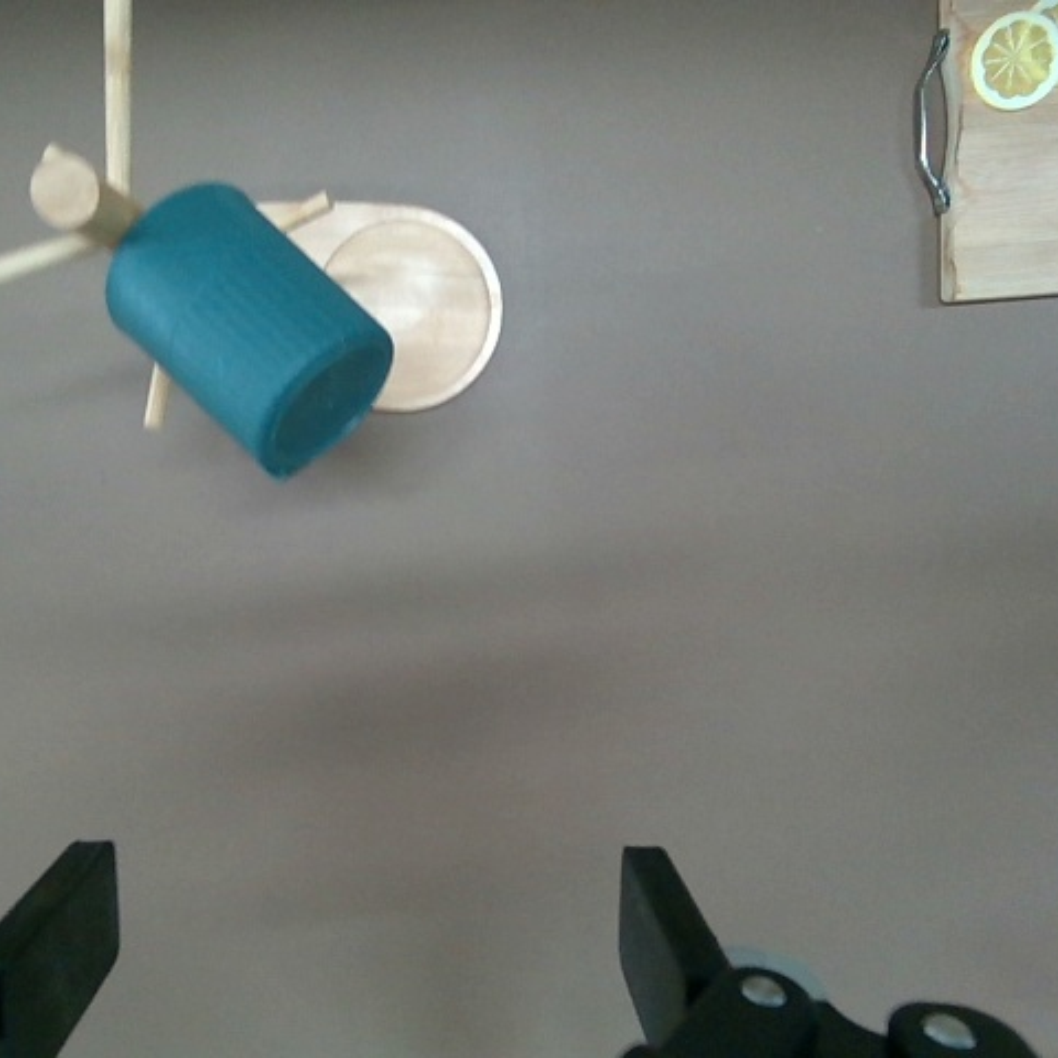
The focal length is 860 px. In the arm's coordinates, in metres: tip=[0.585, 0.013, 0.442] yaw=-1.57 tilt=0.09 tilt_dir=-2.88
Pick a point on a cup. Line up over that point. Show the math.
Cup: pixel (250, 329)
Where the gripper would land: (398, 515)
Error right in the picture ≈ -0.051 m
Error up in the picture ≈ 0.112 m
Picture right, in the arm's axes = (cos(yaw), sin(yaw)) = (cos(-1.57), sin(-1.57)) = (0.001, -1.000)
Picture up, in the arm's axes = (-sin(yaw), cos(yaw)) = (1.000, 0.001)
Move = error right × picture right + error up × picture up = -0.051 × (0.001, -1.000) + 0.112 × (1.000, 0.001) = (0.112, 0.051) m
Goal = tip + move = (0.585, 0.013) + (0.112, 0.051) = (0.697, 0.064) m
Length of the move = √(0.112² + 0.051²) = 0.123 m
Lined up before the move (within 0.02 m)? 0.123 ≥ 0.02, so no
